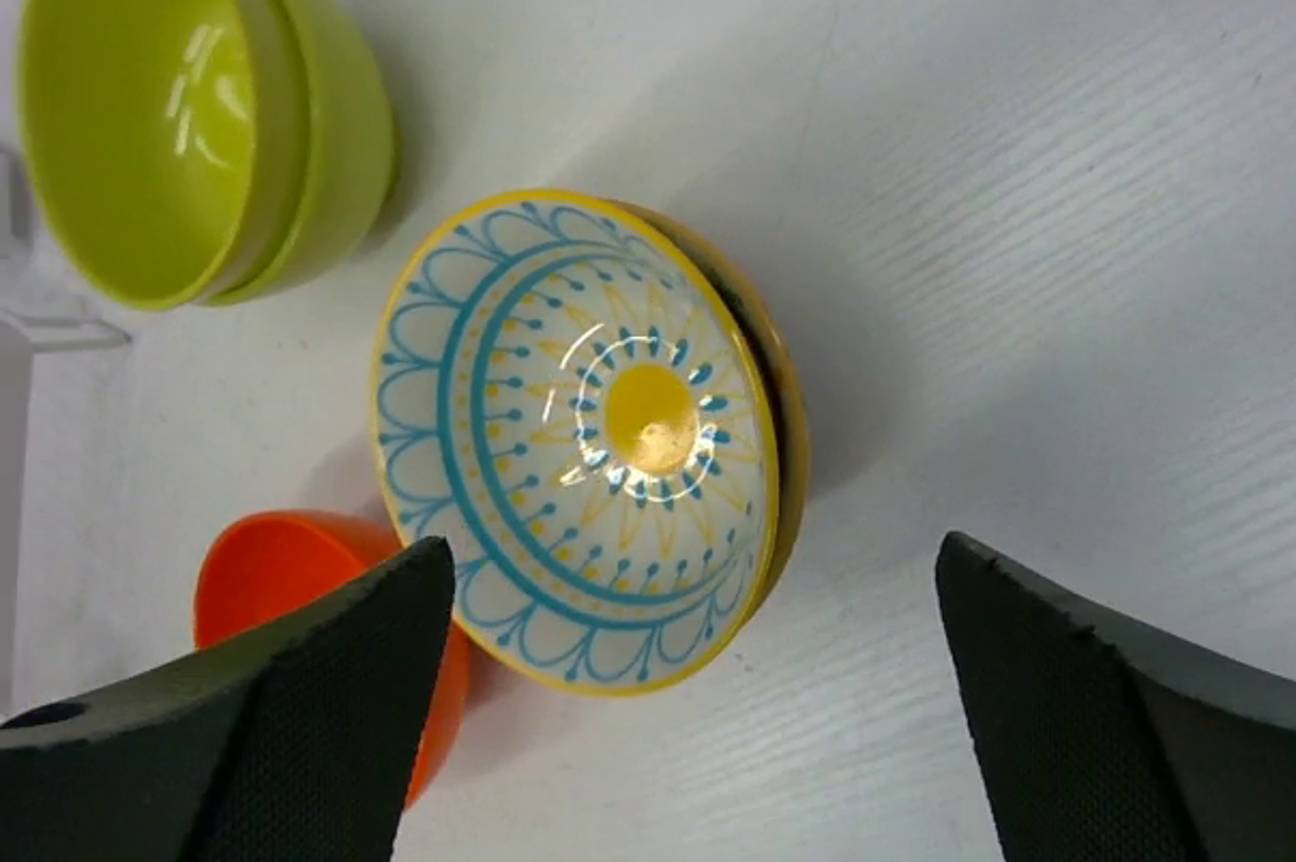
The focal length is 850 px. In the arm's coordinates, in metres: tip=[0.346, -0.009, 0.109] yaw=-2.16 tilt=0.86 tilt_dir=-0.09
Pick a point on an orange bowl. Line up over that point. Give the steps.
Orange bowl: at (280, 560)
Spot straight below the gripper: (770, 502)
Error right in the picture ≈ -0.199 m
Error up in the picture ≈ -0.048 m
Picture right, in the arm's axes = (cos(yaw), sin(yaw)) = (cos(-2.16), sin(-2.16)) = (-0.556, -0.831)
Picture up, in the arm's axes = (-sin(yaw), cos(yaw)) = (0.831, -0.556)
Move = error right × picture right + error up × picture up = -0.199 × (-0.556, -0.831) + (-0.048) × (0.831, -0.556) = (0.071, 0.192) m
Goal = tip + move = (0.346, -0.009) + (0.071, 0.192) = (0.417, 0.183) m
Distance to move = √(0.071² + 0.192²) = 0.205 m
Lined up already (within 0.02 m)? 0.205 ≥ 0.02, so no
